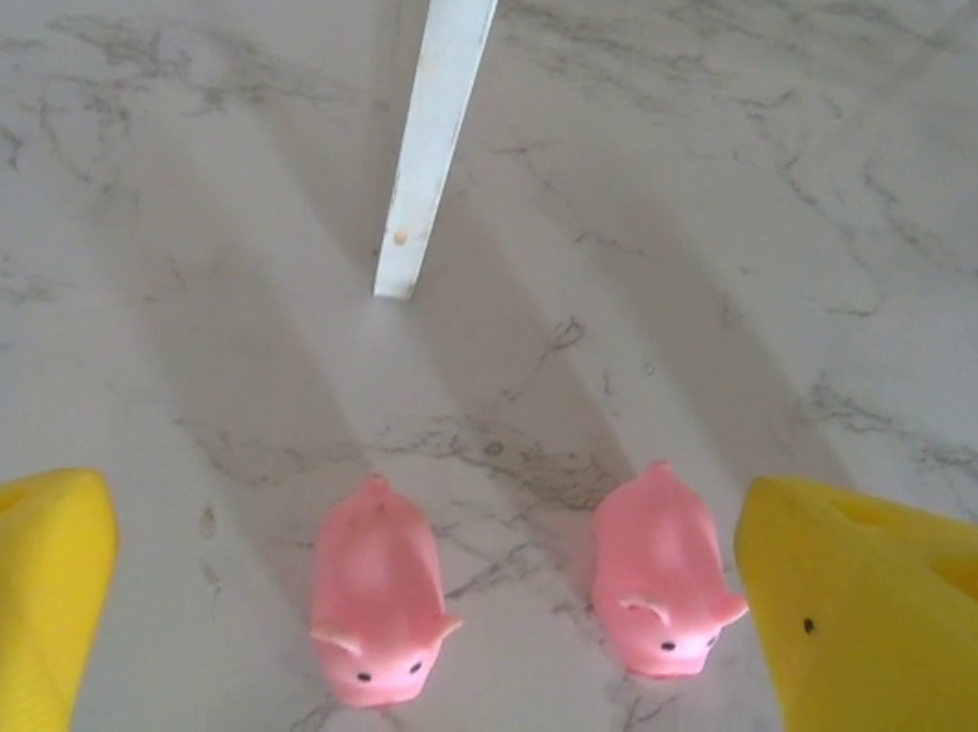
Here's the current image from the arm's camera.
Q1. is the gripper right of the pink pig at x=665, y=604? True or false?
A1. false

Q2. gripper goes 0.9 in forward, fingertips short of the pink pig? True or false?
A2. true

